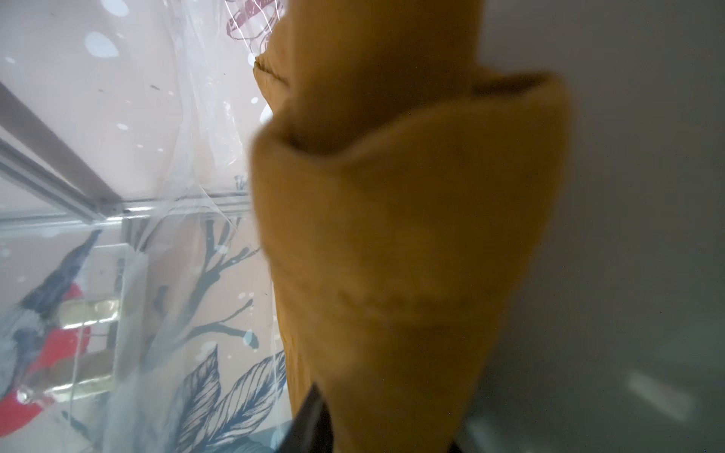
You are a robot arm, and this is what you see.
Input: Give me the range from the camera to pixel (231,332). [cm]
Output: ~55.3 cm
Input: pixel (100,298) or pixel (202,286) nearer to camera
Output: pixel (100,298)
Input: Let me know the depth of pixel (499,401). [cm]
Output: ~7.2 cm
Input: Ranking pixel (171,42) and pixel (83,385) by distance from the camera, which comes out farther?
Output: pixel (83,385)
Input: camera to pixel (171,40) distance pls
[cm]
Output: ~31.3 cm
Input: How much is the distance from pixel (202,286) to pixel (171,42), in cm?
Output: ~43.9 cm
